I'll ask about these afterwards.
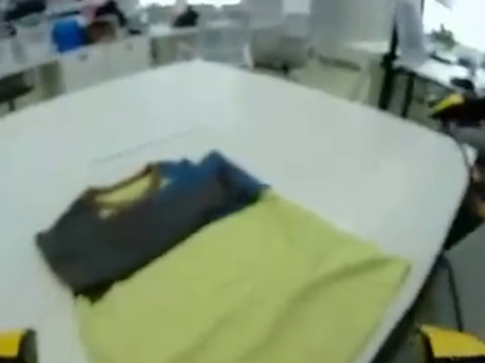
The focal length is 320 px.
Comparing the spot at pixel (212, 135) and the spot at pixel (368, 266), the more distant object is the spot at pixel (212, 135).
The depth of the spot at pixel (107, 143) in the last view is 65.4 cm.
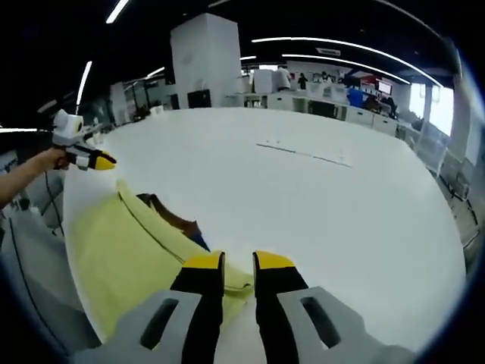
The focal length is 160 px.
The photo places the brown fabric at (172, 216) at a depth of 24.3 cm.
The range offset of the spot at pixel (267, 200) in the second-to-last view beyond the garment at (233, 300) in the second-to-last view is 14.9 cm.
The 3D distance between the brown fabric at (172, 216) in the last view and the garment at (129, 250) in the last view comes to 9.5 cm.
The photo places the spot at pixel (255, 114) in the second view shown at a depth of 84.3 cm.
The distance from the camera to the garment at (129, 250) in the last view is 18.3 cm.
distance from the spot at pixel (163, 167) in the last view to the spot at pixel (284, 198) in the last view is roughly 32.0 cm
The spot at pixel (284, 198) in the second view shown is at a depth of 27.0 cm.
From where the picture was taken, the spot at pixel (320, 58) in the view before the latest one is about 495.9 cm away.
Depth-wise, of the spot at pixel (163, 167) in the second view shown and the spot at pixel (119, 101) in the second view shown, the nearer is the spot at pixel (163, 167) in the second view shown.
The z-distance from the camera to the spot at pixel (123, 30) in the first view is 243.5 cm.
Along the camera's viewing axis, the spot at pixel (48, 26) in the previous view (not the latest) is 189.8 cm out.
